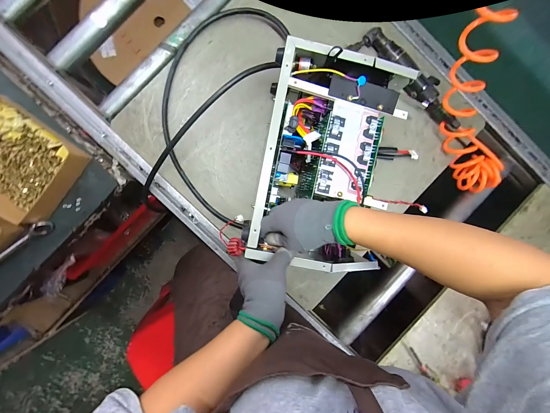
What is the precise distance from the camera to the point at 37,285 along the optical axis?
70.8 centimetres

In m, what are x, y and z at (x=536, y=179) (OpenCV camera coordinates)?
(0.622, -0.064, 0.583)

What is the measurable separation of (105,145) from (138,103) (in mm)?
116

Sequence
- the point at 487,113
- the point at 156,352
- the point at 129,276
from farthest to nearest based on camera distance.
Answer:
1. the point at 129,276
2. the point at 156,352
3. the point at 487,113

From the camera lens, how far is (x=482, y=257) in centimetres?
21.9

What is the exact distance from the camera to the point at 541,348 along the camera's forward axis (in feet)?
0.57

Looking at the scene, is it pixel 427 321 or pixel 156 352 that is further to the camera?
pixel 156 352

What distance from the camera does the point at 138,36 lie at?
0.72 meters

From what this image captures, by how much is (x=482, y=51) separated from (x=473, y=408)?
50.4cm

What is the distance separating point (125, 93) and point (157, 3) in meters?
0.37

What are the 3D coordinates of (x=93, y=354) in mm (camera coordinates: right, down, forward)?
(-933, 759, 1258)

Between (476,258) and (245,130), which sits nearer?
(476,258)

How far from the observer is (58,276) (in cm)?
75.0

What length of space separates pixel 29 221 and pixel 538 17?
119.1cm

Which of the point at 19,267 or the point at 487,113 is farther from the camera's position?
the point at 487,113

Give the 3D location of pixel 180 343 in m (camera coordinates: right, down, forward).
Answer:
(-0.198, 0.286, 0.512)

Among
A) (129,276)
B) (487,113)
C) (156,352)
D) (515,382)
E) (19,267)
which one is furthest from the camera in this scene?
(129,276)

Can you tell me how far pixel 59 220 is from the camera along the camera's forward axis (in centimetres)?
50.1

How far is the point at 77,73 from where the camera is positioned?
676 mm

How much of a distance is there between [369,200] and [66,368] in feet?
5.66

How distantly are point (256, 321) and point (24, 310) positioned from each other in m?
1.06

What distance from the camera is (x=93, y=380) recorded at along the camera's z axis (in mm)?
1258

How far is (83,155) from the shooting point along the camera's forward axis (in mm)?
482
